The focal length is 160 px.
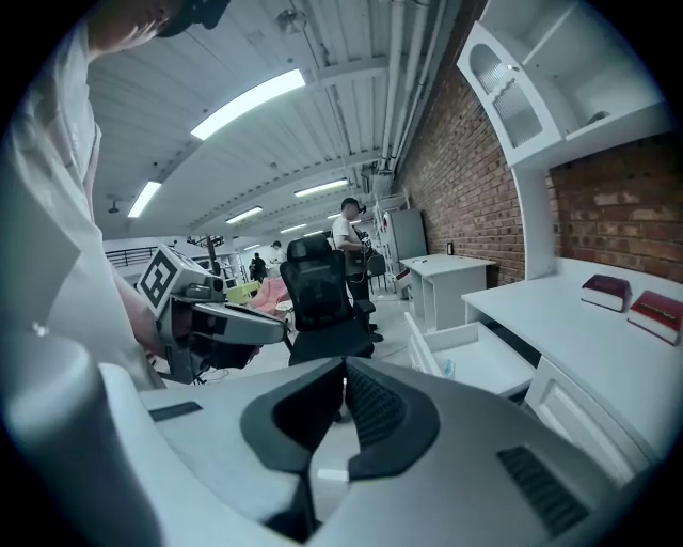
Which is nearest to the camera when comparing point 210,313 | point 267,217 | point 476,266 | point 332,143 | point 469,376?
point 210,313

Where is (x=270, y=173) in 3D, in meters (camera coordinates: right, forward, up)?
(-1.512, 2.788, 2.079)

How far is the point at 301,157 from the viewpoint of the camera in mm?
2564

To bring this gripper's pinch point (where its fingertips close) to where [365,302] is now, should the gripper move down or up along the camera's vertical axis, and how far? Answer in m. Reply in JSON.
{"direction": "down", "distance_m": 0.125}

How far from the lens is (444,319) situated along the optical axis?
1.154 meters

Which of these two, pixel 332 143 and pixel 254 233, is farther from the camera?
pixel 254 233

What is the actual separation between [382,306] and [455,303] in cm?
164.5

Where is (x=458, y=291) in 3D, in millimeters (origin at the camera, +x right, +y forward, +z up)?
(880, 1094, -120)

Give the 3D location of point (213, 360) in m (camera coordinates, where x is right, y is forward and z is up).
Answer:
(-0.161, 0.152, -0.105)

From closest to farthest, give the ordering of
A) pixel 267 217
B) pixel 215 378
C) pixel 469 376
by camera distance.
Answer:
pixel 469 376 → pixel 215 378 → pixel 267 217

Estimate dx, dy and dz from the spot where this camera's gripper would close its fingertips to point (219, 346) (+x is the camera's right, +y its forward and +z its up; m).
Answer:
(-0.140, 0.045, -0.030)

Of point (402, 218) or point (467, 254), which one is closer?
point (467, 254)

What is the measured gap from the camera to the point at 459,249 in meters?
1.582

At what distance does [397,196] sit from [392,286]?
77.28 inches

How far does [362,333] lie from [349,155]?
3352mm

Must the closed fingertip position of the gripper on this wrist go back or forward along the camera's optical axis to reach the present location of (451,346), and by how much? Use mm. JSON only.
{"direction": "forward", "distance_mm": 455}

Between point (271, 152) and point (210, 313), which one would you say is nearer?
point (210, 313)

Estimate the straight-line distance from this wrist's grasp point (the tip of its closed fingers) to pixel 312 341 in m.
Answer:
1.047

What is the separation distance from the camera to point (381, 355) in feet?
4.747

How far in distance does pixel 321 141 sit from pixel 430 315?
3030 millimetres

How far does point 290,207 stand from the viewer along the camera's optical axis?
4359 millimetres

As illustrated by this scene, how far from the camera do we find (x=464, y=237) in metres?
1.429

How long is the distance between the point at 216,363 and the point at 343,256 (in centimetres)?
117.4

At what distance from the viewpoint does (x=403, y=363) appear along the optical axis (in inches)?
49.38

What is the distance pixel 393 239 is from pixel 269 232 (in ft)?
12.120

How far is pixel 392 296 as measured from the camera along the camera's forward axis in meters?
3.077

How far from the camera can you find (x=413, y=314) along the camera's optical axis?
2.109 meters
